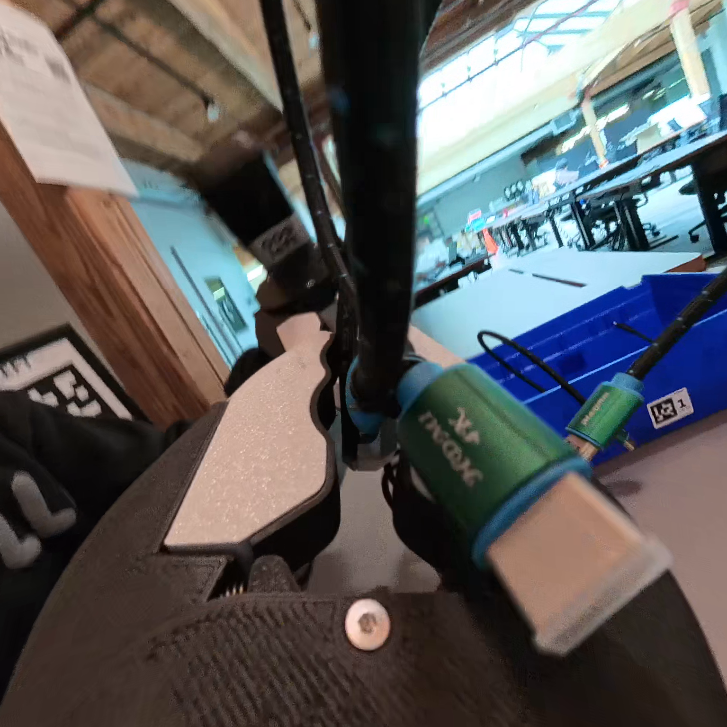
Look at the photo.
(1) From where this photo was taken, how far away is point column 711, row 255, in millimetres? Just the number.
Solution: 2794
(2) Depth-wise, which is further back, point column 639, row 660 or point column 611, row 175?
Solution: point column 611, row 175
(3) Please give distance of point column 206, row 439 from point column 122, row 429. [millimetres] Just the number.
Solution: 436
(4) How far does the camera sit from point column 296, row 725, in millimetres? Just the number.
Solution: 42
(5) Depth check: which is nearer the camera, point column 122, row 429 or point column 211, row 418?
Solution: point column 211, row 418
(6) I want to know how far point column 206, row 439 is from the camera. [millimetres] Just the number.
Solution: 84
